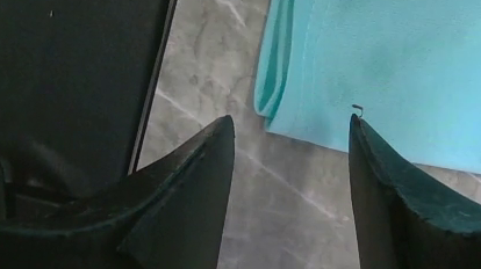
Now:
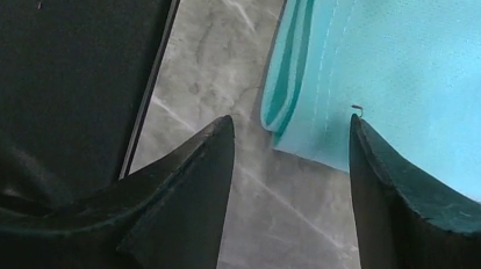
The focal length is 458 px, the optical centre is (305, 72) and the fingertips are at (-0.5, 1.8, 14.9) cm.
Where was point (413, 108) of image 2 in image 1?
[388, 88]
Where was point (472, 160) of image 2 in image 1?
[443, 133]
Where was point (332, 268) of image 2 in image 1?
[327, 237]
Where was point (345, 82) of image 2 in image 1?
[327, 70]
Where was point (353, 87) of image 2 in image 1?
[334, 73]
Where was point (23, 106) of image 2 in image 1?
[41, 104]
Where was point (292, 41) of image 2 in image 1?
[278, 34]
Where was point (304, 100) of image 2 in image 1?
[291, 87]
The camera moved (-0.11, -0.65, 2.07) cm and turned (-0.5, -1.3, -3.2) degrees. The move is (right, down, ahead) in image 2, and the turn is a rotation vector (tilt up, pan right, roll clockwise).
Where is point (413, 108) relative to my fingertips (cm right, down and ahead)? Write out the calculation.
In image 1: (388, 88)
Lens distortion: small
With the camera's turn undone = (388, 88) rotated by (0.5, 1.3, 3.2) degrees = (398, 89)
Shift in y = 89 - 108 = -19 px
Pixels from centre = 89 - 72 = 17 px
Depth = (focal length * move down - pixels from centre * move ahead) / shift = (458 * (-0.65) - 17 * 2.07) / (-19) = (-297.7 - 35.19) / (-19) = -332.89 / (-19) = 17.5 cm
Right of the camera = (x - centre x) * depth / focal length = (413 - 305) * 17.5 / 458 = 4.1 cm
Down from the camera = (y - centre y) * depth / focal length = (108 - 72) * 17.5 / 458 = 1.4 cm
From the fingertips = (right, down, depth) - fingertips = (4.1, 1.4, 17.5) - (-0.5, 1.8, 14.9) = (4.6, -0.4, 2.6) cm
Is that point where the fingertips would close? no
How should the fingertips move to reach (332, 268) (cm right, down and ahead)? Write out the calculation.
In image 1: (327, 237)
Lens distortion: small
With the camera's turn undone = (327, 237) rotated by (0.5, 1.3, 3.2) degrees = (328, 234)
Shift in y = 234 - 268 = -34 px
Pixels from centre = 234 - 72 = 162 px
Depth = (focal length * move down - pixels from centre * move ahead) / shift = (458 * (-0.65) - 162 * 2.07) / (-34) = (-297.7 - 335.34) / (-34) = -633.04 / (-34) = 18.6 cm
Right of the camera = (x - centre x) * depth / focal length = (332 - 305) * 18.6 / 458 = 1.1 cm
Down from the camera = (y - centre y) * depth / focal length = (268 - 72) * 18.6 / 458 = 8.0 cm
From the fingertips = (right, down, depth) - fingertips = (1.1, 8.0, 18.6) - (-0.5, 1.8, 14.9) = (1.6, 6.2, 3.7) cm
Is that point where the fingertips would close? no
